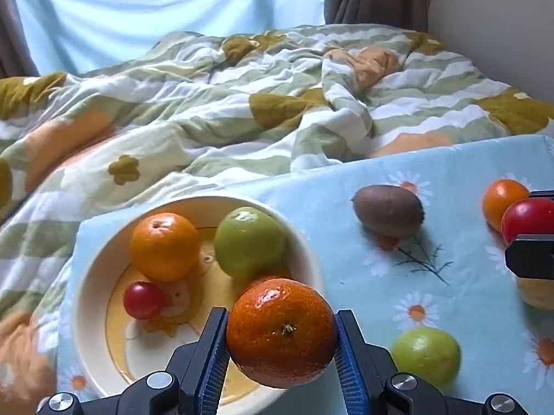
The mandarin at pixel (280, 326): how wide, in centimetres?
3.5
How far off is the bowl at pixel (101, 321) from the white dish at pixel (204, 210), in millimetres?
134
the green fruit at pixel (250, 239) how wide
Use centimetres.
5.3
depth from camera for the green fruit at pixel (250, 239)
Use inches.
9.5
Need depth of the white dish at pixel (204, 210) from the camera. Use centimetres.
29.4
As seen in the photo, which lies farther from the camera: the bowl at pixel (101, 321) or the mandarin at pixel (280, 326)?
bowl
